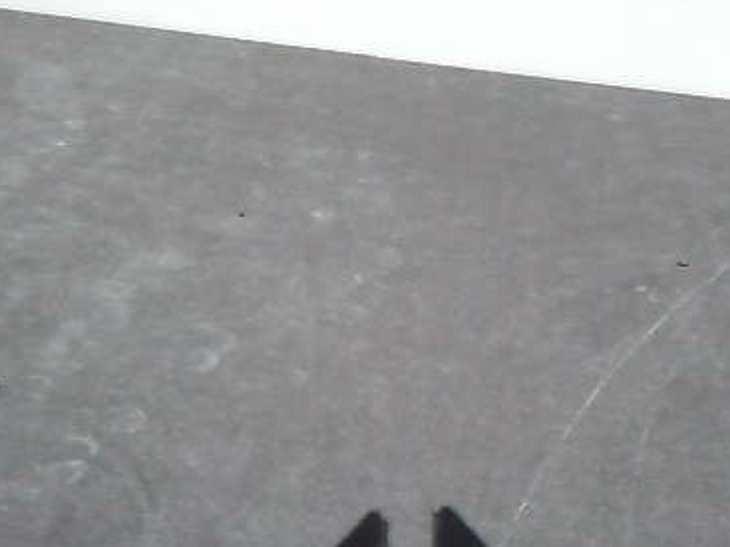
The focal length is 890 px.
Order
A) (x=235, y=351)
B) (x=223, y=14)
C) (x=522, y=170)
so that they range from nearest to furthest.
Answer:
(x=235, y=351), (x=522, y=170), (x=223, y=14)

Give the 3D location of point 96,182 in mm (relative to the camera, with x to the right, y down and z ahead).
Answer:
(-136, -46, 468)

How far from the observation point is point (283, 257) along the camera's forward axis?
0.423 meters

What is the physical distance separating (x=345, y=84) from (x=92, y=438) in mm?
387

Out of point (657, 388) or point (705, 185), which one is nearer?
point (657, 388)

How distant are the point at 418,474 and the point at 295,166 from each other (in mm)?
250

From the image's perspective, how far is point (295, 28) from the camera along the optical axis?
0.687 m

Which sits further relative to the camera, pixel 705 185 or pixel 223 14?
pixel 223 14

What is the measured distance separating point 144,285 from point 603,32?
1.398ft

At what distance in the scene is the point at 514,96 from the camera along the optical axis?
64.9 cm

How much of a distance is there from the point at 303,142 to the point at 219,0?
0.646 feet

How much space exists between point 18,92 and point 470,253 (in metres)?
0.303

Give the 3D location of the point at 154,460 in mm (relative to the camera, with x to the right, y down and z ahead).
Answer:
(-70, 62, 299)

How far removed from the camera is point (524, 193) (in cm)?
50.8

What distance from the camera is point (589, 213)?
1.623ft

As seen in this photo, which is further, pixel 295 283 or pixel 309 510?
pixel 295 283

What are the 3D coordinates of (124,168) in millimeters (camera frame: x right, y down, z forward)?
(-127, -55, 486)

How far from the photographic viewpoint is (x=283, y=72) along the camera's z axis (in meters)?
0.647

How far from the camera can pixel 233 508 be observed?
284 millimetres

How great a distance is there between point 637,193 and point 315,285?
0.223 meters

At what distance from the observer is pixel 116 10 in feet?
2.270

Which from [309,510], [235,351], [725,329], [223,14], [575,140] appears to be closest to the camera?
[309,510]

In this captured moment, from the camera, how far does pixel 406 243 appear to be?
446mm
